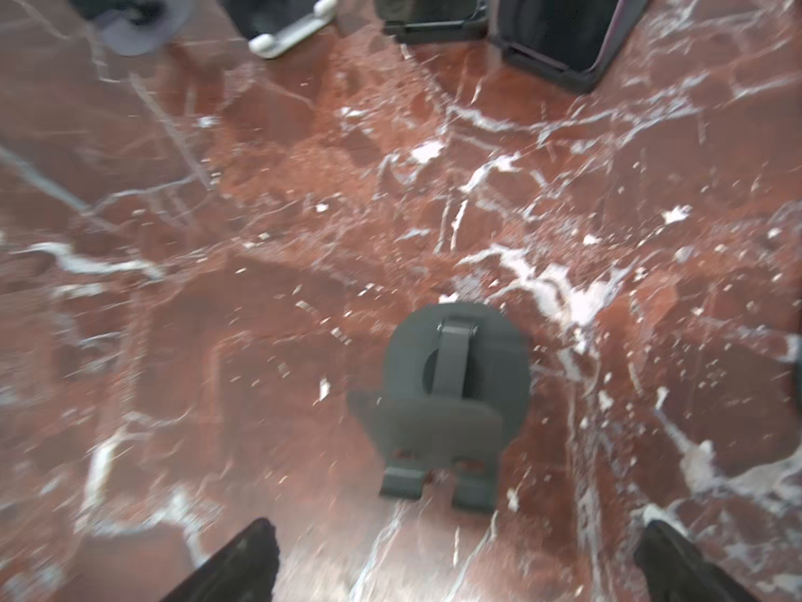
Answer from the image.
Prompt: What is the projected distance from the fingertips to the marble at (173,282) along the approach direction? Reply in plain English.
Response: To be level with the marble at (173,282), the gripper must still advance 0.170m.

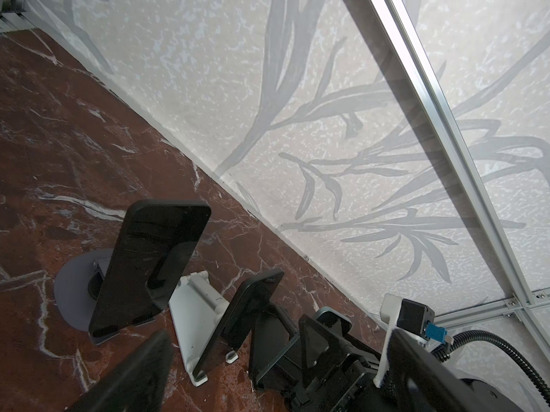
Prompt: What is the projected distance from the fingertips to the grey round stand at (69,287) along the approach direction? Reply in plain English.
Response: To be level with the grey round stand at (69,287), the gripper must still advance 0.124m.

